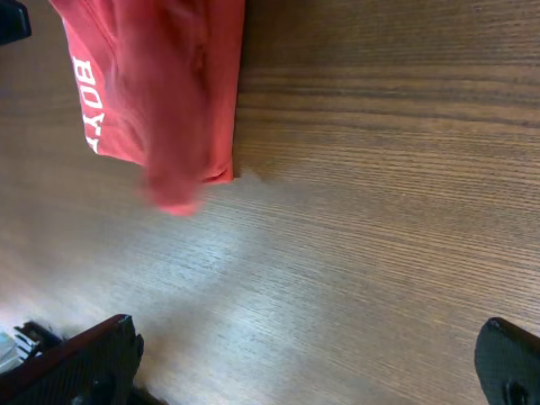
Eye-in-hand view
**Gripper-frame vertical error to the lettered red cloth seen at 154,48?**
The TCP, moving up or down in the gripper's frame to center on the lettered red cloth seen at 154,48, needs to go 6.4 centimeters up.

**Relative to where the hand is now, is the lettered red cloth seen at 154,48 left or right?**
For the lettered red cloth seen at 154,48, it's left.

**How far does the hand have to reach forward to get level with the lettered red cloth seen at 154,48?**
Approx. 18.2 centimeters.

